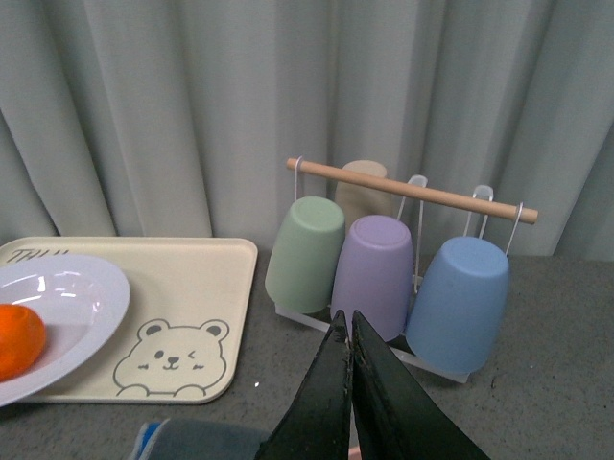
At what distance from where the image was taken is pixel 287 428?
6.2 centimetres

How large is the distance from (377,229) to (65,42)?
1.392 feet

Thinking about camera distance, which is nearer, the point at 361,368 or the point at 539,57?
the point at 361,368

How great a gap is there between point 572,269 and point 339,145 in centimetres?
39.4

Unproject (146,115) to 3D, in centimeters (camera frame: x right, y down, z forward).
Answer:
(-19.4, -14.4, 45.8)

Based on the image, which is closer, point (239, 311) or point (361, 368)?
point (361, 368)

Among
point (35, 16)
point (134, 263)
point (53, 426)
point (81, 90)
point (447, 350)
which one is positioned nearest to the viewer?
point (447, 350)

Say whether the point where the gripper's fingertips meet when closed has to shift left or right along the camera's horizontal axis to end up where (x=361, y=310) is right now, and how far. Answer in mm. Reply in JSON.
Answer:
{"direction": "right", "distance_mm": 41}

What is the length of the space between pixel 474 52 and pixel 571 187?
0.241 meters

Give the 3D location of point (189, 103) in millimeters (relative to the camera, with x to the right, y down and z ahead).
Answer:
(-148, -166, 479)

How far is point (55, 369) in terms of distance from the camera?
365 millimetres

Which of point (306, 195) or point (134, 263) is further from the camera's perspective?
point (134, 263)

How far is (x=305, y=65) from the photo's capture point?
43.8 centimetres

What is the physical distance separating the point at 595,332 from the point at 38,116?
2.355 ft

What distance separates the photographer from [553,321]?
1.545 ft

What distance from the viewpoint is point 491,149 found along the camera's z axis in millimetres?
494

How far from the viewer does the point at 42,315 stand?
465 millimetres

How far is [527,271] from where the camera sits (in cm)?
55.9

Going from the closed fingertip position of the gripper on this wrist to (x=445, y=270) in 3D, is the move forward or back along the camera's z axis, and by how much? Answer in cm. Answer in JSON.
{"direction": "forward", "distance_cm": 20.2}

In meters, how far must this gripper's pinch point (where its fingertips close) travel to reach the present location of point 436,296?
0.237

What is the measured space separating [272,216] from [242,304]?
137mm

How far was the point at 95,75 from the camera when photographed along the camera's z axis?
460 mm

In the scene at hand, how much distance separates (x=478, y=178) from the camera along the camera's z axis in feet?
1.699

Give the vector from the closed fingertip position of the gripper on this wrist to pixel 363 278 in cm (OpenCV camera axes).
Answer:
(4.0, 1.5, 23.1)

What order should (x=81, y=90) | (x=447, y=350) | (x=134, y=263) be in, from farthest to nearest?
(x=134, y=263), (x=81, y=90), (x=447, y=350)

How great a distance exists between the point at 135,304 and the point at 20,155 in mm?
251

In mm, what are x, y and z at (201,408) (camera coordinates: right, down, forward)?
(-102, 169, 368)
